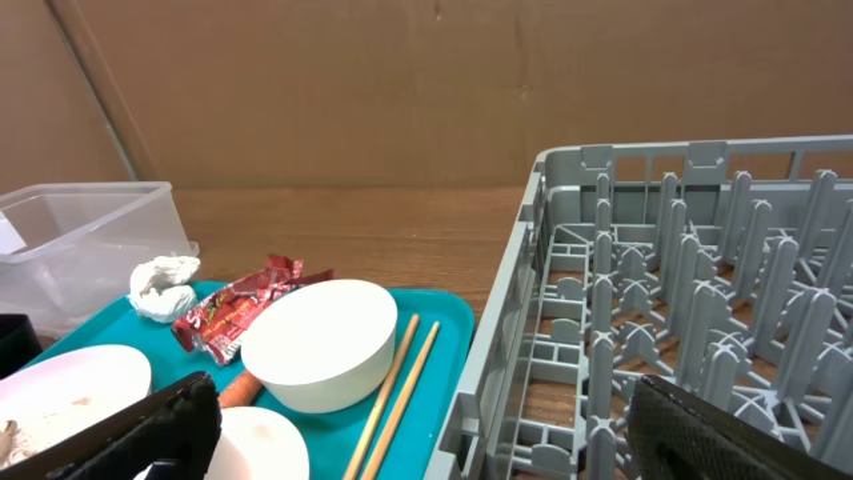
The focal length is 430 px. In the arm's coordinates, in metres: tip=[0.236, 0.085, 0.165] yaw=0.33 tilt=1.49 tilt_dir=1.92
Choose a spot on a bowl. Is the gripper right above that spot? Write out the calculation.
Bowl: at (317, 340)
Where the gripper would land: below the image
Gap right in the image ≈ -0.106 m
Gap up in the image ≈ 0.184 m
Image right, in the arm's axes = (cos(yaw), sin(yaw)) = (cos(0.33), sin(0.33)) = (0.946, 0.324)
Image up, in the arm's axes = (-sin(yaw), cos(yaw)) = (-0.324, 0.946)
Move = gap right × image right + gap up × image up = -0.106 × (0.946, 0.324) + 0.184 × (-0.324, 0.946) = (-0.160, 0.140) m
Target = tip + move = (0.236, 0.085) + (-0.160, 0.140) = (0.076, 0.225) m
Length of the move = √((-0.160)² + 0.140²) = 0.213 m
Lined up (within 0.02 m)? 0.213 ≥ 0.02, so no
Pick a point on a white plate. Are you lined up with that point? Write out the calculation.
White plate: at (77, 387)
Where the gripper would land: below the image
Gap right in the image ≈ -0.332 m
Gap up in the image ≈ 0.192 m
Image right, in the arm's axes = (cos(yaw), sin(yaw)) = (cos(0.33), sin(0.33)) = (0.946, 0.324)
Image up, in the arm's axes = (-sin(yaw), cos(yaw)) = (-0.324, 0.946)
Move = gap right × image right + gap up × image up = -0.332 × (0.946, 0.324) + 0.192 × (-0.324, 0.946) = (-0.376, 0.074) m
Target = tip + move = (0.236, 0.085) + (-0.376, 0.074) = (-0.140, 0.159) m
Length of the move = √((-0.376)² + 0.074²) = 0.383 m
Lined up (within 0.02 m)? 0.383 ≥ 0.02, so no
